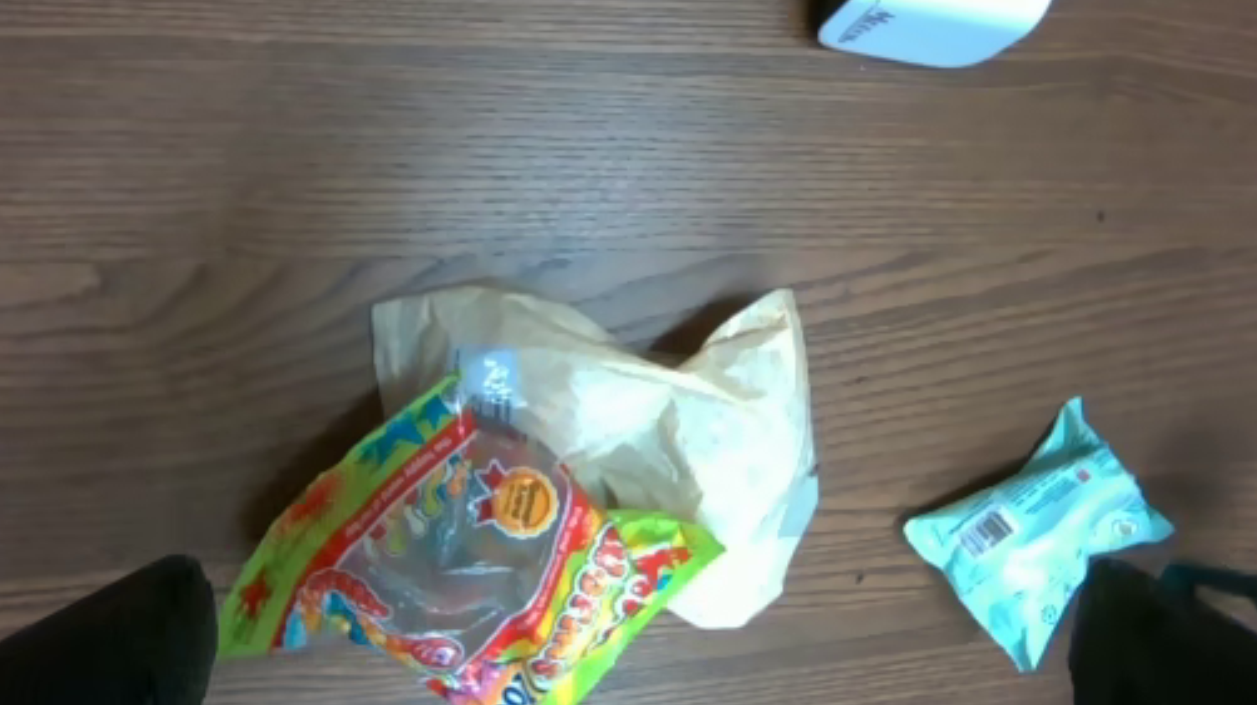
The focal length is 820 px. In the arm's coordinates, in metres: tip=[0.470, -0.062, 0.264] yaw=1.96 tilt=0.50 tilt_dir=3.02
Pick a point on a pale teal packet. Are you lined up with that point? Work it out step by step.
Pale teal packet: at (1009, 540)
Spot straight below the gripper: (476, 387)
Gap right in the picture ≈ 0.263 m
Gap up in the picture ≈ -0.084 m
Picture right, in the arm's axes = (cos(yaw), sin(yaw)) = (cos(1.96), sin(1.96)) = (-0.379, 0.925)
Picture up, in the arm's axes = (-sin(yaw), cos(yaw)) = (-0.925, -0.379)
Move = gap right × picture right + gap up × picture up = 0.263 × (-0.379, 0.925) + (-0.084) × (-0.925, -0.379) = (-0.022, 0.275) m
Target = tip + move = (0.470, -0.062) + (-0.022, 0.275) = (0.448, 0.213) m
Distance to move = √((-0.022)² + 0.275²) = 0.276 m
Lined up (within 0.02 m)? 0.276 ≥ 0.02, so no
